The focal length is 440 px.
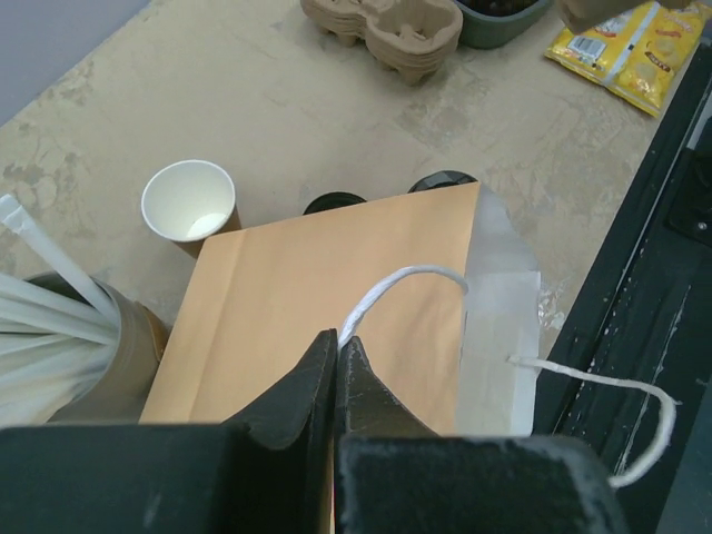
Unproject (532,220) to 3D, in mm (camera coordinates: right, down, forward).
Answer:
(203, -59, 517)

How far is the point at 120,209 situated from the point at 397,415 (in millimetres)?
521

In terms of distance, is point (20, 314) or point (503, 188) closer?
point (20, 314)

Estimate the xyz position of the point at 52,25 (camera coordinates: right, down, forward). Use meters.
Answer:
(-0.383, -0.303, 0.530)

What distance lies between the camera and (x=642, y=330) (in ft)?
1.543

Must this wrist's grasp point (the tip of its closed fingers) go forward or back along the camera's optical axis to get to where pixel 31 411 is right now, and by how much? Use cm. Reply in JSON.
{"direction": "forward", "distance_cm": 9.9}

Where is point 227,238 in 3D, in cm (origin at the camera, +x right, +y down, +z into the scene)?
(-11.7, -2.8, 37.5)

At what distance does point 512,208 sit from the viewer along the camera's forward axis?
1.714ft

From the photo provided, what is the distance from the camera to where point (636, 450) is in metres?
0.424

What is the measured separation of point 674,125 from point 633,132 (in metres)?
0.063

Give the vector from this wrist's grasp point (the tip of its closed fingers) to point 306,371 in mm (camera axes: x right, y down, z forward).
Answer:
(-6, 0, -43)

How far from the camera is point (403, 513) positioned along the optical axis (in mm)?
30

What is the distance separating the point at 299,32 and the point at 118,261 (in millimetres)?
396

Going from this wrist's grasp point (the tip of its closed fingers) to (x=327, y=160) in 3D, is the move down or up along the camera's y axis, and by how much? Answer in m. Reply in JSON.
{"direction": "up", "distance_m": 0.160}

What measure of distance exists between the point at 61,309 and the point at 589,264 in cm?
52.1

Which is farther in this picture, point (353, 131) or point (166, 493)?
point (353, 131)

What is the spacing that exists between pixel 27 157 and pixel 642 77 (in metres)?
0.791

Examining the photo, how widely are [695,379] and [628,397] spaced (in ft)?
0.257

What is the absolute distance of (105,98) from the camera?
557 mm

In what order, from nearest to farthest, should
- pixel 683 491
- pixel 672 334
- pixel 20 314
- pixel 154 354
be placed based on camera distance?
1. pixel 20 314
2. pixel 154 354
3. pixel 683 491
4. pixel 672 334

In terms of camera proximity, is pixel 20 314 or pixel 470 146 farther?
pixel 470 146

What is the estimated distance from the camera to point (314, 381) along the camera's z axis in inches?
3.86

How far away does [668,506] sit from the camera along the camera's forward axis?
1.335ft

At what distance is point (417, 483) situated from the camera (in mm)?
31

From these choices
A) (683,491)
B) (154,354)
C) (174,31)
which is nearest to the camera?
(154,354)

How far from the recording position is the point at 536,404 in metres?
0.443

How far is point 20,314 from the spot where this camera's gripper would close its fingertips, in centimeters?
27.7
